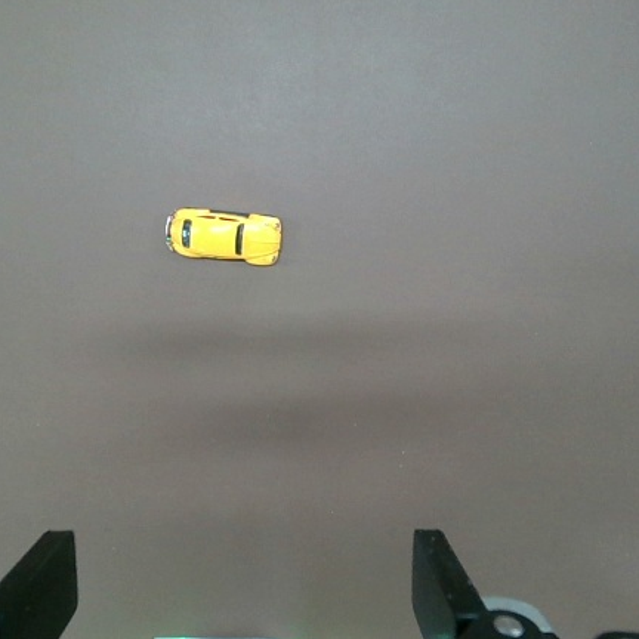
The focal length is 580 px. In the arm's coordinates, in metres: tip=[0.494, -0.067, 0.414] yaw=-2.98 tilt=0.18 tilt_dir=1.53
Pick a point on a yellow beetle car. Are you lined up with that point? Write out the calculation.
Yellow beetle car: at (197, 231)
Where the gripper would land: (286, 278)
Error right in the image ≈ -0.080 m
Error up in the image ≈ 0.052 m
Image right, in the arm's axes = (cos(yaw), sin(yaw)) = (cos(-2.98), sin(-2.98)) = (-0.987, -0.161)
Image up, in the arm's axes = (-sin(yaw), cos(yaw)) = (0.161, -0.987)
Move = error right × image right + error up × image up = -0.080 × (-0.987, -0.161) + 0.052 × (0.161, -0.987) = (0.087, -0.038) m
Goal = tip + move = (0.494, -0.067) + (0.087, -0.038) = (0.581, -0.105) m
Length of the move = √(0.087² + (-0.038)²) = 0.095 m
Lined up (within 0.02 m)? 0.095 ≥ 0.02, so no
